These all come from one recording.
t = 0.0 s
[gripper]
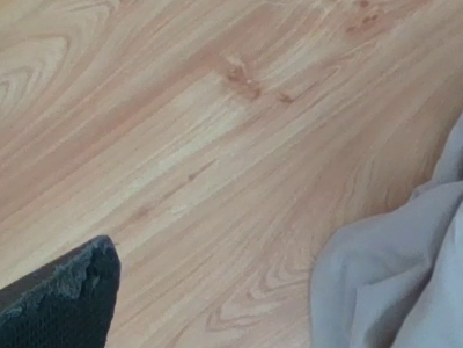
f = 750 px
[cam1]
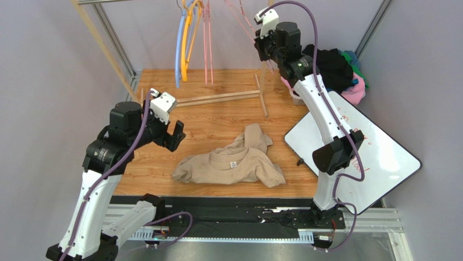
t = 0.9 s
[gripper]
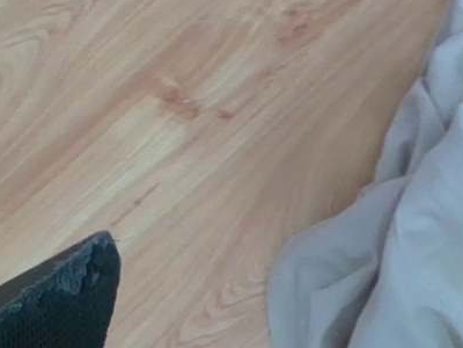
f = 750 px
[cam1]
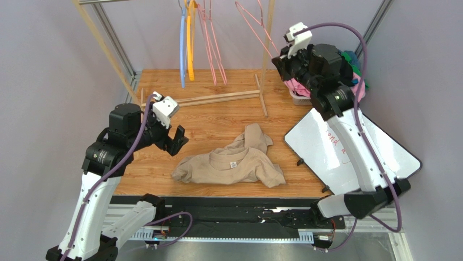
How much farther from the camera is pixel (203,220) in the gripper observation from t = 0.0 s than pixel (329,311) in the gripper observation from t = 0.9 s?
9.5 cm

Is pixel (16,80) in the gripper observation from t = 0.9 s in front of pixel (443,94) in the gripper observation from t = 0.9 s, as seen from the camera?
nope

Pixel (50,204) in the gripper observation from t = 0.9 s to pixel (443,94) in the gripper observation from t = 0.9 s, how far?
around 25.5 cm

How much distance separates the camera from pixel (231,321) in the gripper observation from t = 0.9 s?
around 45.8 cm

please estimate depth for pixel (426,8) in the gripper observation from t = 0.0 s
around 46.0 cm

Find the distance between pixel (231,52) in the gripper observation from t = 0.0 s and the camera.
around 48.5 cm

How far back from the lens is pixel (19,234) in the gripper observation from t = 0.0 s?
around 50.0 cm

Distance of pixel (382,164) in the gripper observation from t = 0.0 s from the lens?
around 45.3 cm

